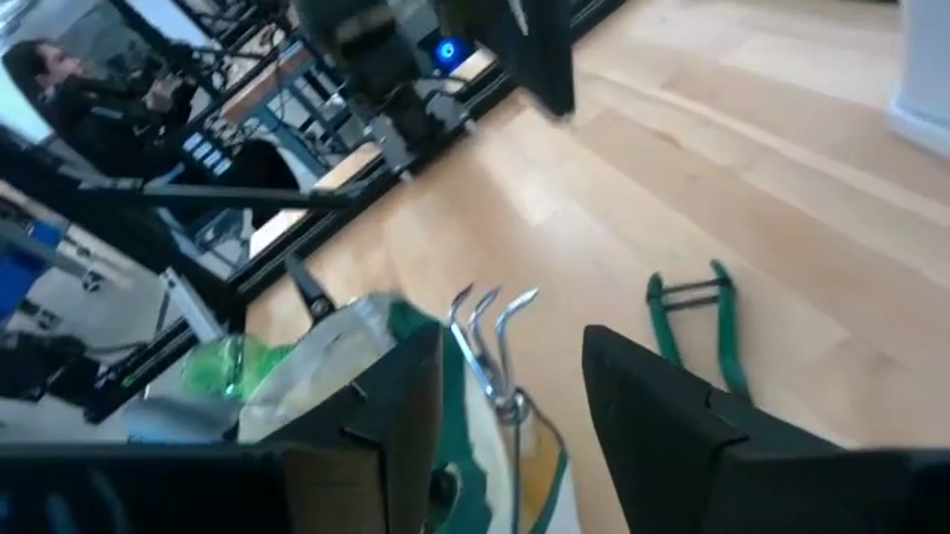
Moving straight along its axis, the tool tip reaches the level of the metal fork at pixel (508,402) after 96 mm.
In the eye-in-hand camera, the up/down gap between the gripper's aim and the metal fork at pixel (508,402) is 87 mm down.
